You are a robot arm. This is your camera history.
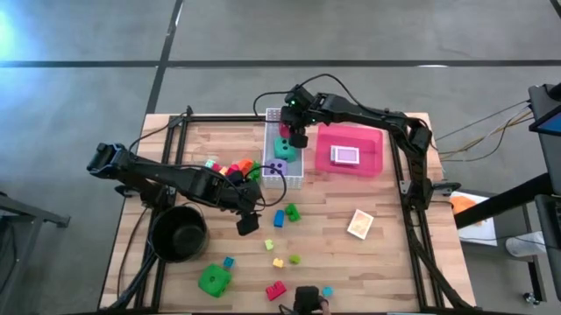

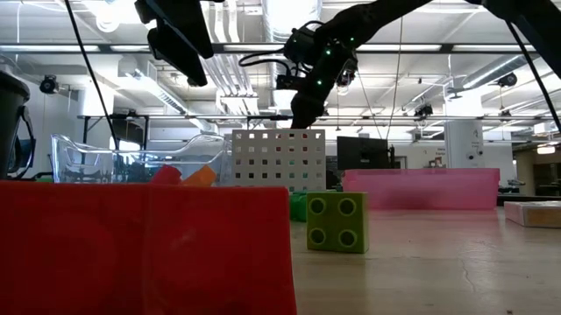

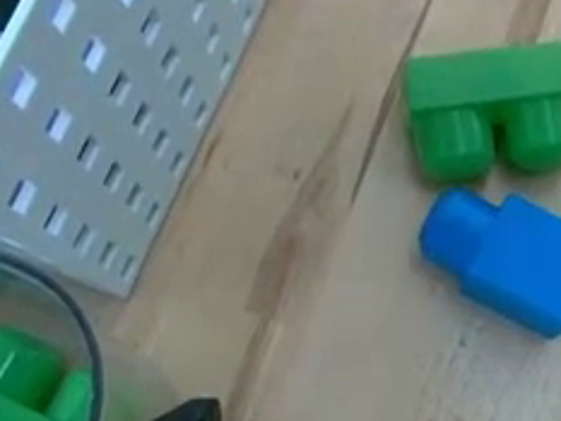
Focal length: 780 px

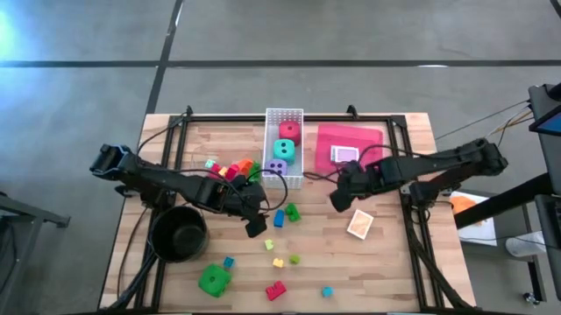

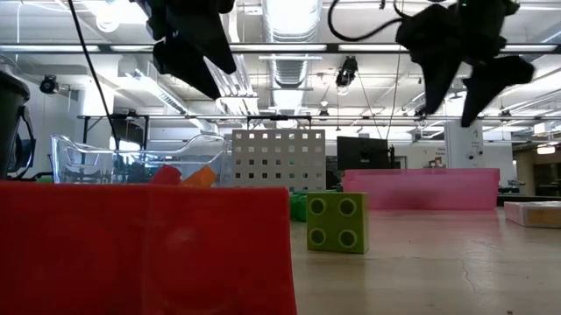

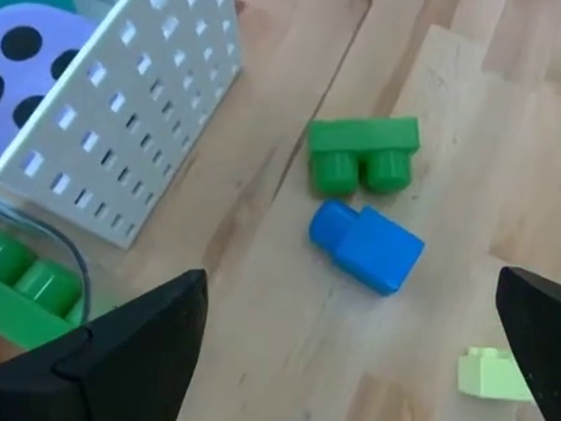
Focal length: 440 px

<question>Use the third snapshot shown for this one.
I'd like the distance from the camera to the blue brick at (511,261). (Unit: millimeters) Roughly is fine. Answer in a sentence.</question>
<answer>It's roughly 242 millimeters from the lens.</answer>
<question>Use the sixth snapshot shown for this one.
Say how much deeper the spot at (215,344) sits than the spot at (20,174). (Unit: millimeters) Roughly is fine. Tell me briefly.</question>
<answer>92 millimeters more distance.</answer>
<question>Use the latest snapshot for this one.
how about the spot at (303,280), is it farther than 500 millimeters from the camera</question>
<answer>no</answer>
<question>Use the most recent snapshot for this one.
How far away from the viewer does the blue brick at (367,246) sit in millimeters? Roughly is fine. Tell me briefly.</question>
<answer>Maybe 229 millimeters.</answer>
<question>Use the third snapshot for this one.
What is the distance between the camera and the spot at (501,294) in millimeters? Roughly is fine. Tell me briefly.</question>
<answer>Looks like 241 millimeters.</answer>
